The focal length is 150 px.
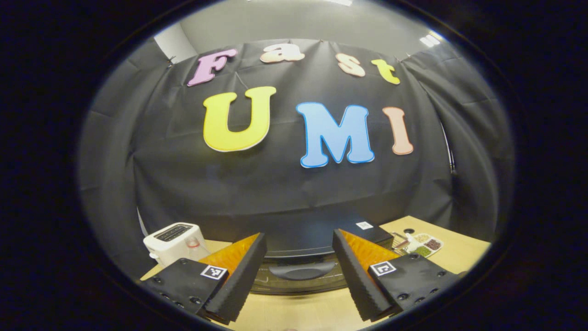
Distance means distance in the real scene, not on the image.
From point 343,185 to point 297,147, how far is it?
26.9cm

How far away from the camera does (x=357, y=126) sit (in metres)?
0.636

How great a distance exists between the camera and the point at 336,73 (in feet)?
2.138

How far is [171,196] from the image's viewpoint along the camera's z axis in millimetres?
514

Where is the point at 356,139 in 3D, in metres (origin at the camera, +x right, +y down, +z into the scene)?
(0.293, -0.154, 0.628)

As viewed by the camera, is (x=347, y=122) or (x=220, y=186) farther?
(x=347, y=122)

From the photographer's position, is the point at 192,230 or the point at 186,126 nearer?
the point at 192,230

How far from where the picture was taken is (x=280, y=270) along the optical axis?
218mm

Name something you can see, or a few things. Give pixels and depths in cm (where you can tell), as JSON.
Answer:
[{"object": "white toaster", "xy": [174, 241]}, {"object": "black electric oven", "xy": [296, 236], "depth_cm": 31.1}, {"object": "small white tray", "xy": [424, 244]}]

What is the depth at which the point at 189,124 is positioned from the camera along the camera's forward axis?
0.540 m

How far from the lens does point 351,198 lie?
0.609 meters

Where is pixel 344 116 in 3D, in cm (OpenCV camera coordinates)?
(24.2, -28.3, 63.4)

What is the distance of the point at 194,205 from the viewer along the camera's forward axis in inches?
21.08

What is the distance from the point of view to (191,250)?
0.320m

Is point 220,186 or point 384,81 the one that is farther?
point 384,81

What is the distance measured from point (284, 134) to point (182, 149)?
479 mm

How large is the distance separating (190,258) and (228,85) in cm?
86.9

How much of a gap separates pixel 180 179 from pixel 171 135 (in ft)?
0.837
